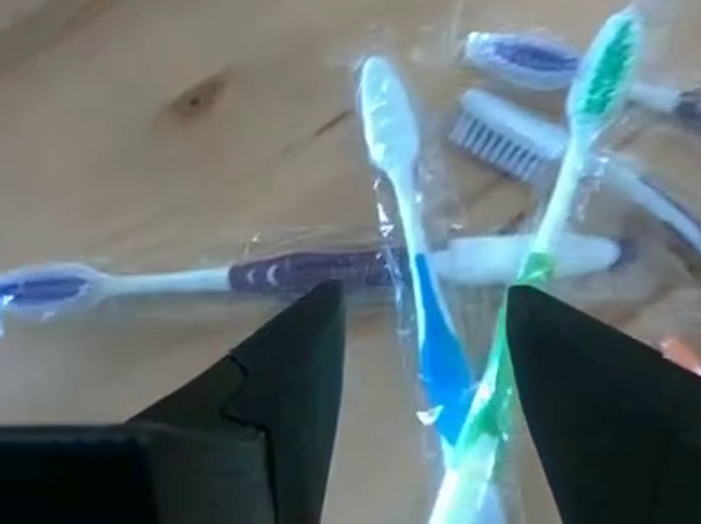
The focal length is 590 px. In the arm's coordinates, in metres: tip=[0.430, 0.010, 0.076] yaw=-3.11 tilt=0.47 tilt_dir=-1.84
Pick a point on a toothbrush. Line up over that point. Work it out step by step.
Toothbrush: pixel (595, 99)
Spot straight below the gripper: (376, 292)
Error right in the picture ≈ 0.063 m
Error up in the picture ≈ 0.057 m
Picture right, in the arm's axes = (cos(yaw), sin(yaw)) = (cos(-3.11), sin(-3.11)) = (-1.000, -0.032)
Picture up, in the arm's axes = (-sin(yaw), cos(yaw)) = (0.032, -1.000)
Move = error right × picture right + error up × picture up = 0.063 × (-1.000, -0.032) + 0.057 × (0.032, -1.000) = (-0.061, -0.059) m
Target = tip + move = (0.430, 0.010) + (-0.061, -0.059) = (0.369, -0.049) m
Length of the move = √((-0.061)² + (-0.059)²) = 0.085 m
Lined up to begin with (within 0.02 m)? 0.085 ≥ 0.02, so no
